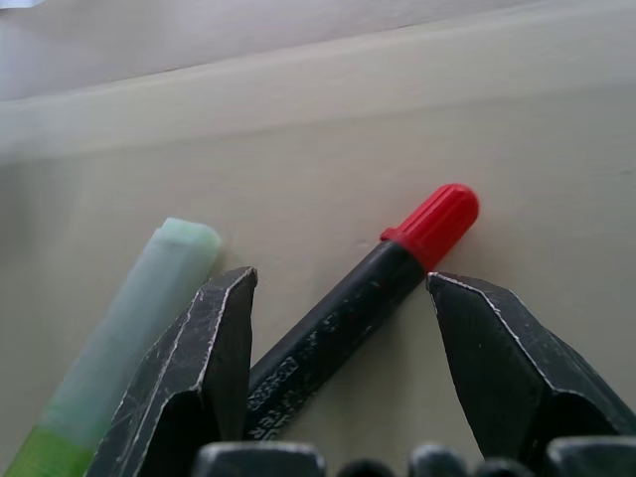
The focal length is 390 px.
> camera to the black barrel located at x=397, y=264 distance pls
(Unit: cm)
11.2cm
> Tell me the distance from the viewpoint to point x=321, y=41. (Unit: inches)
6.4in
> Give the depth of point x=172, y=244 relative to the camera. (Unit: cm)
12.9cm
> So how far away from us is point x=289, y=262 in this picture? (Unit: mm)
129mm
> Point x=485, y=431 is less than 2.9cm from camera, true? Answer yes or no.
No
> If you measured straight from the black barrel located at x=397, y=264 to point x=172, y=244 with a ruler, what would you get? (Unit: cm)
7.3cm
